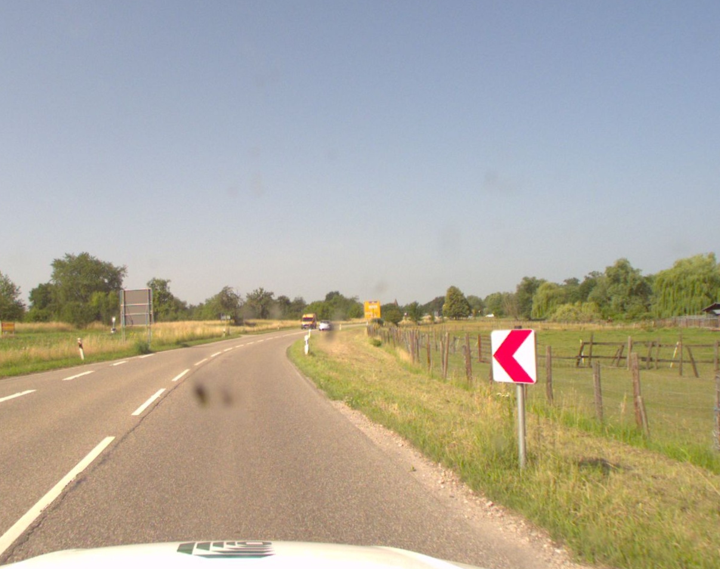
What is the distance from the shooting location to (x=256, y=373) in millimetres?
17183

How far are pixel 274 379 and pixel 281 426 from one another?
24.0 feet

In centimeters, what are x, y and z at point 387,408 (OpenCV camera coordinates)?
(34, 197, 960)

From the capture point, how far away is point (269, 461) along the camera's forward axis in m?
6.24

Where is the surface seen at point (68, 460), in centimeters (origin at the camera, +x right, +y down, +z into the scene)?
(-325, 194, 582)

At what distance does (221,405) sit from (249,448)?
3.71 m

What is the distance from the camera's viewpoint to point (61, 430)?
7.51 metres

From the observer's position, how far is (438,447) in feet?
21.9

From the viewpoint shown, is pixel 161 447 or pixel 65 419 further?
pixel 65 419

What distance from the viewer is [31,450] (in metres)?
6.18

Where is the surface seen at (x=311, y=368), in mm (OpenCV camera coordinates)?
(-1540, 2436, 17046)

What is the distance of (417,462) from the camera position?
651 centimetres

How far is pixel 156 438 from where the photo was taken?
7300 mm

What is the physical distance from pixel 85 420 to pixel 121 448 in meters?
2.43

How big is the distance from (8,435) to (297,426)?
4160 mm

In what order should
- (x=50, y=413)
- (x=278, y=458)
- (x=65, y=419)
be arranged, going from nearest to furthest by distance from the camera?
(x=278, y=458)
(x=65, y=419)
(x=50, y=413)

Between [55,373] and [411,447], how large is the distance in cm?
1537

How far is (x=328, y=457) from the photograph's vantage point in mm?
6465

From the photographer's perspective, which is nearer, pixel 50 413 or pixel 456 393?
pixel 50 413

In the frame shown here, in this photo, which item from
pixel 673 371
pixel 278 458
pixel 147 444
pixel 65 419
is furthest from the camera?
pixel 673 371

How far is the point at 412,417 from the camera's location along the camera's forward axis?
854cm

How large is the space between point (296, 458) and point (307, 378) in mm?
9593
